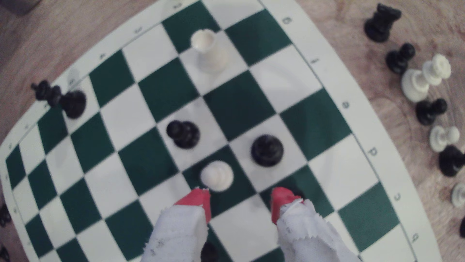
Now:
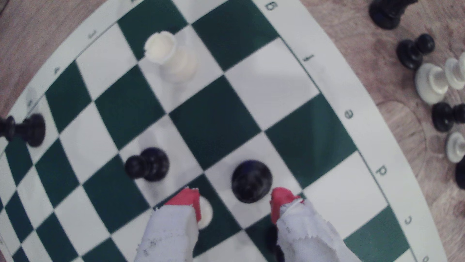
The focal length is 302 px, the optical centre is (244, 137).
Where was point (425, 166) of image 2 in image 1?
[410, 151]
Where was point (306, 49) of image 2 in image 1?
[313, 54]
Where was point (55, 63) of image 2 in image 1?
[101, 50]
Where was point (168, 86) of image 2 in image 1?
[204, 75]
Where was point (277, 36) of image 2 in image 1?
[291, 43]
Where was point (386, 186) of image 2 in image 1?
[377, 164]
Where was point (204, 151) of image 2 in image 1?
[229, 127]
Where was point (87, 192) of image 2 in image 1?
[121, 158]
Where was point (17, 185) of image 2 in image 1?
[46, 153]
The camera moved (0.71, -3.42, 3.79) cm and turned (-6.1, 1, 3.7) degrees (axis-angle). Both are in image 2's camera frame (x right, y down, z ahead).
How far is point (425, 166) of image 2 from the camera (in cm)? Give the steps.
Same point in image 1: (410, 151)
Lens distortion: too large to triangulate
Depth by eye ≈ 14.8 cm
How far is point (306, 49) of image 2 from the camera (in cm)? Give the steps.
Same point in image 1: (313, 54)
Lens distortion: too large to triangulate
Depth by eye ≈ 15.5 cm
